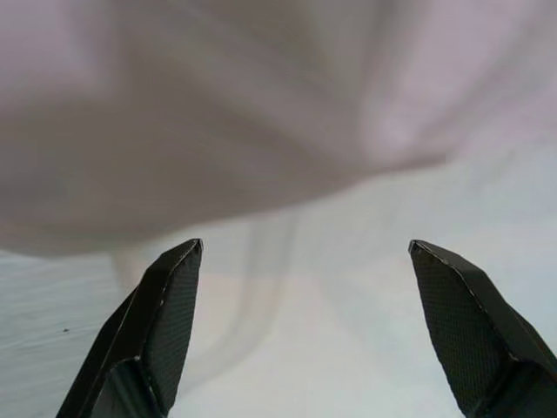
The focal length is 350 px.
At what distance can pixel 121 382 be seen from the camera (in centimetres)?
6.4

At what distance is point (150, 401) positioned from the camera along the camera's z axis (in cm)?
7.0

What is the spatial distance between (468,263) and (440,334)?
20 mm

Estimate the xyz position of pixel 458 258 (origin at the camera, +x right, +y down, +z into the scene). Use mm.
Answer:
(48, 14, 94)

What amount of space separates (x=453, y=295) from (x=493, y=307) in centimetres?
1.2

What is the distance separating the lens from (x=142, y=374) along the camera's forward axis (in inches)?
2.60

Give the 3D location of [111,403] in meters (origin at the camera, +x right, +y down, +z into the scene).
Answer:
(-0.030, 0.036, 0.063)

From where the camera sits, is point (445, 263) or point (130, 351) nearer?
point (130, 351)

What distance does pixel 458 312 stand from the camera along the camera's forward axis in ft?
0.27

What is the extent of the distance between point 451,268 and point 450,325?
0.01 m

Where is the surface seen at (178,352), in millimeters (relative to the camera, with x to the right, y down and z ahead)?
(-24, 35, 83)

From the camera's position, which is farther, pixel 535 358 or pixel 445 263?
pixel 445 263

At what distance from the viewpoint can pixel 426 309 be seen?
0.340ft

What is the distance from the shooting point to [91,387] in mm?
62

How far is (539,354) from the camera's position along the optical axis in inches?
2.56

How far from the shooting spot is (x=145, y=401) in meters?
0.07

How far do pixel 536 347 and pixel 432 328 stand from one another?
33 millimetres

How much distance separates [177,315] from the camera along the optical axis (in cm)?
8.3
